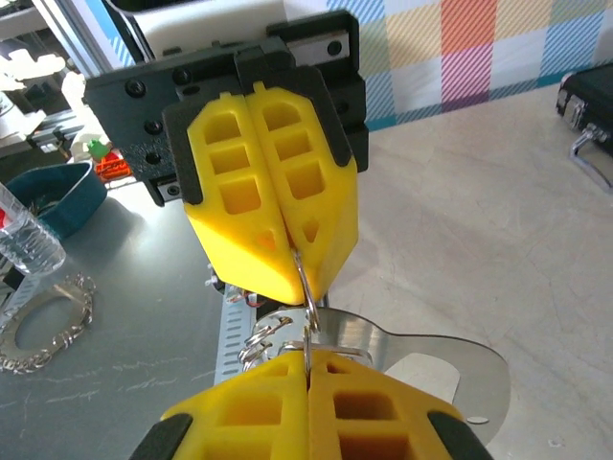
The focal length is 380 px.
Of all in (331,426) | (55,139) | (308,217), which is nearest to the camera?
(331,426)

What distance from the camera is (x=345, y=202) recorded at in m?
0.103

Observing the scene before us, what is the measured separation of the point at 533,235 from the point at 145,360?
481mm

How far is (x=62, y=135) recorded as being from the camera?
1.051 metres

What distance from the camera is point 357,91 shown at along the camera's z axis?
0.517ft

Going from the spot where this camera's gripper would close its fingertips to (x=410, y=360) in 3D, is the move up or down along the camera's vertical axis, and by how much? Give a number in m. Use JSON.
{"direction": "down", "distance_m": 0.093}

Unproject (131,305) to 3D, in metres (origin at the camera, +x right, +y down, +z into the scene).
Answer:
(-0.236, 0.102, 0.519)

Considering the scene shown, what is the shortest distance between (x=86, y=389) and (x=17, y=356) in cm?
14.2

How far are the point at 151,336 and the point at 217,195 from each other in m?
0.429

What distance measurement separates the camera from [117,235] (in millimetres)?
646

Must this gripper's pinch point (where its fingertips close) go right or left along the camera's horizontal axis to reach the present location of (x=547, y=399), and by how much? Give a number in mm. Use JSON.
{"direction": "right", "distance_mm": 207}

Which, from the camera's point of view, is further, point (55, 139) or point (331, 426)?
point (55, 139)

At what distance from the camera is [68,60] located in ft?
3.240

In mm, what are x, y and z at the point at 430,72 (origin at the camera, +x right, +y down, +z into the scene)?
(228, -282, 663)

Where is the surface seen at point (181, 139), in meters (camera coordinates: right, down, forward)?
(-0.036, -0.028, 0.113)

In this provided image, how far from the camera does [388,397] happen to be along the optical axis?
69 mm

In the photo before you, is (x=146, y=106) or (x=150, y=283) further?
(x=150, y=283)

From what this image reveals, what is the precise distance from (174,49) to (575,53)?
0.779 metres

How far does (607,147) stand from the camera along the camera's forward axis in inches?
18.61

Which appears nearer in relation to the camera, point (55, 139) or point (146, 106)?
point (146, 106)

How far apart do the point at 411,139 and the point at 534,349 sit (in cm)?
38.5

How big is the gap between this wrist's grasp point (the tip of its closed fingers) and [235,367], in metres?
0.350

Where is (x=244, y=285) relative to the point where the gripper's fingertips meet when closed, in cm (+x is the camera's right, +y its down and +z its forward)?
(-1.8, -1.9, 1.8)

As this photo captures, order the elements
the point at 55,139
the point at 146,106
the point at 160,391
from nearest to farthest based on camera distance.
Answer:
the point at 146,106 < the point at 160,391 < the point at 55,139

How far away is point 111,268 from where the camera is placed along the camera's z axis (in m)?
0.587

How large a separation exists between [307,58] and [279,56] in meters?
0.026

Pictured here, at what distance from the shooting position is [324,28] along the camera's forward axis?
147 millimetres
